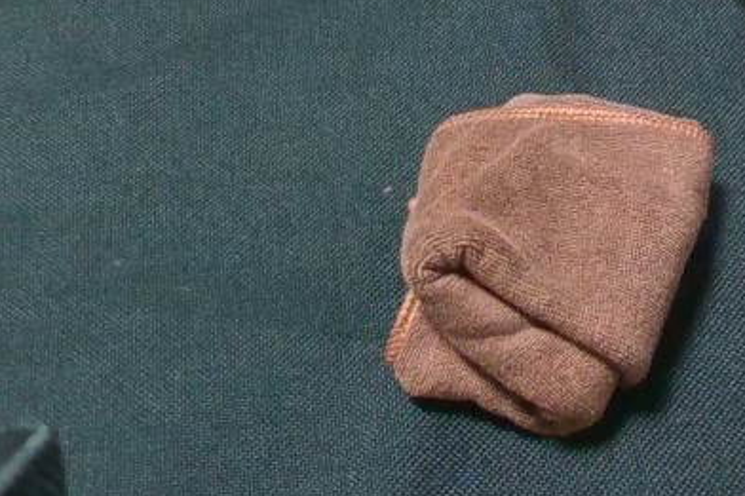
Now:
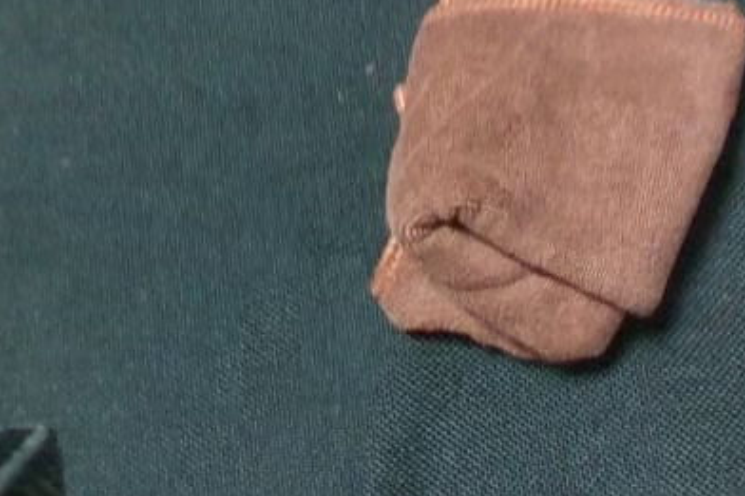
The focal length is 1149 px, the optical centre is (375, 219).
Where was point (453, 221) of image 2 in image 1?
[459, 267]
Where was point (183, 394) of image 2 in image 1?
[208, 462]
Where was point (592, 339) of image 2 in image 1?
[587, 394]
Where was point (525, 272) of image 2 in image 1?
[524, 323]
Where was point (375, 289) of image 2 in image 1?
[389, 355]
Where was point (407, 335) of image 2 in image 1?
[418, 405]
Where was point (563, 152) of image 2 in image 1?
[556, 227]
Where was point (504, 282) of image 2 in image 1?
[506, 331]
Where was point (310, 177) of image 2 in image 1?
[333, 277]
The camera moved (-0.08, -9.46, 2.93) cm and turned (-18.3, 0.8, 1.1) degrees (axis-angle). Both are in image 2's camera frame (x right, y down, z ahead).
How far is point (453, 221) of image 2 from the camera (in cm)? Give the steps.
Same point in image 1: (459, 267)
Lens distortion: small
Without the rotation = (459, 267) rotated by (18.3, -0.8, -1.1) degrees = (443, -110)
Parallax in y = -110 - 221 = -331 px
Pixels from centre = -110 - 219 = -329 px
Depth = (focal length * move down - pixels from centre * move ahead) / parallax = (1149 * (-9.46) - (-329) * 2.93) / (-331) = (-10869.54 - (-963.97)) / (-331) = -9905.57 / (-331) = 29.9 cm
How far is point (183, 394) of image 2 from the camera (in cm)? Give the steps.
Same point in image 1: (208, 462)
Lens distortion: small
Without the rotation = (208, 462) rotated by (18.3, -0.8, -1.1) degrees = (195, 94)
Parallax in y = 94 - 394 = -300 px
Pixels from centre = 94 - 219 = -125 px
Depth = (focal length * move down - pixels from centre * move ahead) / parallax = (1149 * (-9.46) - (-125) * 2.93) / (-300) = (-10869.54 - (-366.25)) / (-300) = -10503.29 / (-300) = 35.0 cm
